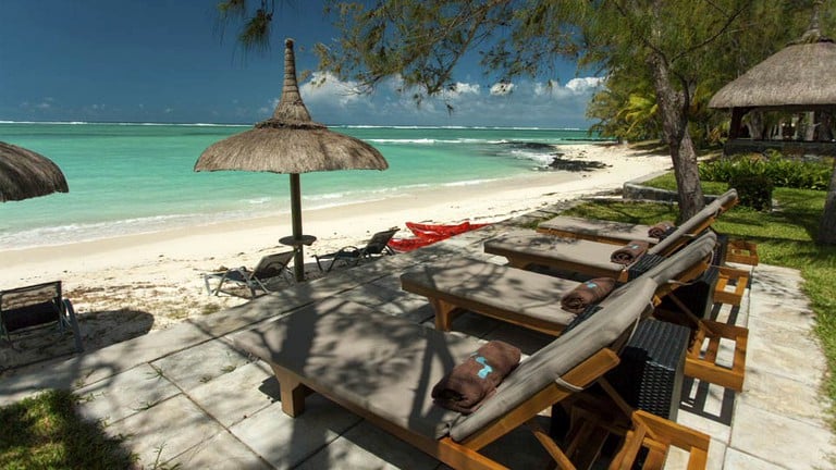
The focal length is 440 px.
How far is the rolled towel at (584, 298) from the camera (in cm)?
305.3
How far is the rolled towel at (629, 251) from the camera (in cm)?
426.2
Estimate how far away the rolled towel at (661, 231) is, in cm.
528.1
